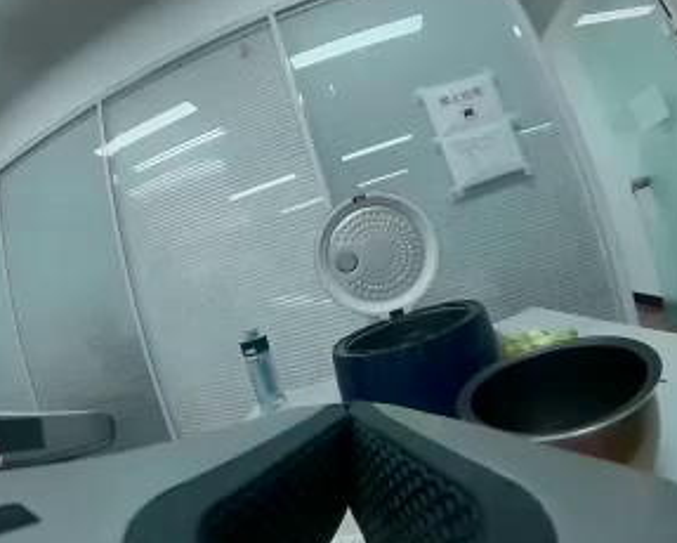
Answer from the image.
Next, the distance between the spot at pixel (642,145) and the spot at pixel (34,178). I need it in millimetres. 3862
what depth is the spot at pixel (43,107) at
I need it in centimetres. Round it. 179
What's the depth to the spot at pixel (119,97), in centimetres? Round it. 169
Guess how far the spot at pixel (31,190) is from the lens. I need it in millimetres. 1837
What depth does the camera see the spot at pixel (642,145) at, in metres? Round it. 1.70
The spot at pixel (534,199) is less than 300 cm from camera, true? yep
